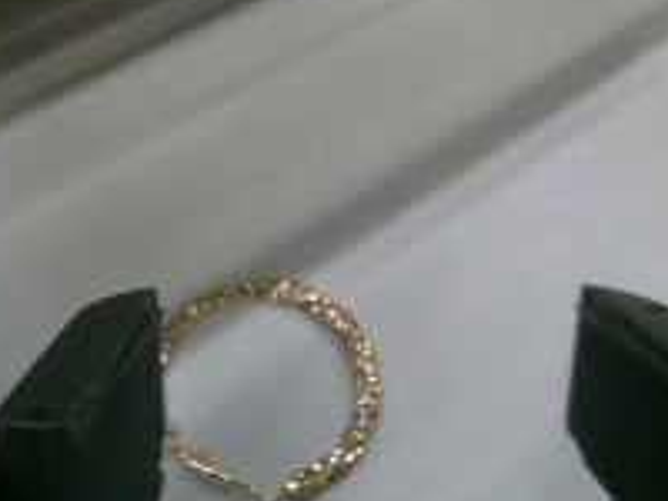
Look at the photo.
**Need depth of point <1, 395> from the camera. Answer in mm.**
approximately 132 mm

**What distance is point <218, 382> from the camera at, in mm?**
approximately 138 mm

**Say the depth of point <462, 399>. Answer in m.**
approximately 0.143 m

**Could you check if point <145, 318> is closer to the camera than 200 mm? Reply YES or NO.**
YES

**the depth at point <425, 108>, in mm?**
approximately 177 mm

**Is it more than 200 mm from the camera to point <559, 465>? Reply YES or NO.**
NO

